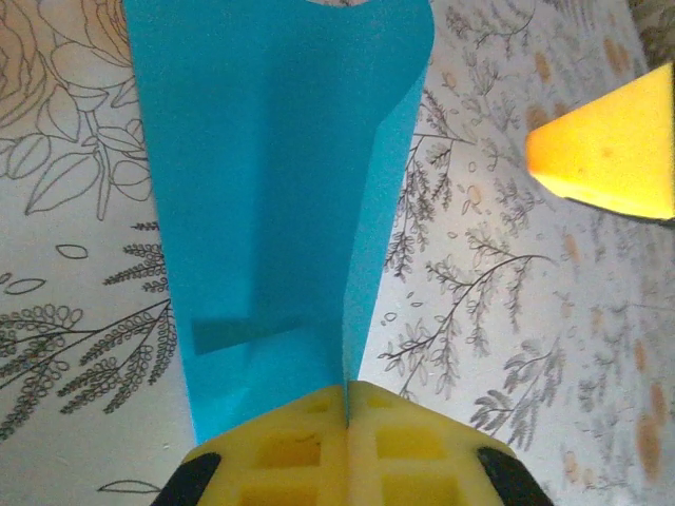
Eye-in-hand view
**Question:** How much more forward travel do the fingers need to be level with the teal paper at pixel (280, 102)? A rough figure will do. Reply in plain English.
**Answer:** Looking down the gripper's axis, the fingertips are behind the teal paper at pixel (280, 102) by 6 cm.

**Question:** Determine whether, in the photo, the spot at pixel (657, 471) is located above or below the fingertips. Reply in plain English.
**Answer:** In the photo, the spot at pixel (657, 471) is below the fingertips.

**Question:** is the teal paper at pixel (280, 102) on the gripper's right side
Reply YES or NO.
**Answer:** NO.

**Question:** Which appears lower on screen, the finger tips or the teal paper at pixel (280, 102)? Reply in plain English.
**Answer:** In the photo, the finger tips appear lower than the teal paper at pixel (280, 102).

